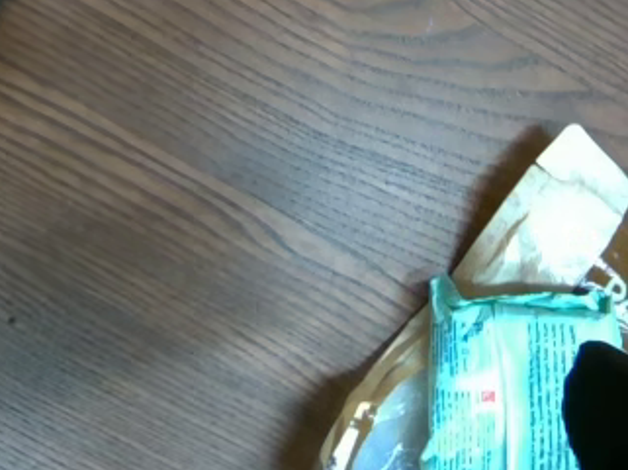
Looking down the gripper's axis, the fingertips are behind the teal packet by 4.7 inches.
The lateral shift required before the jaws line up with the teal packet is 3.9 inches right.
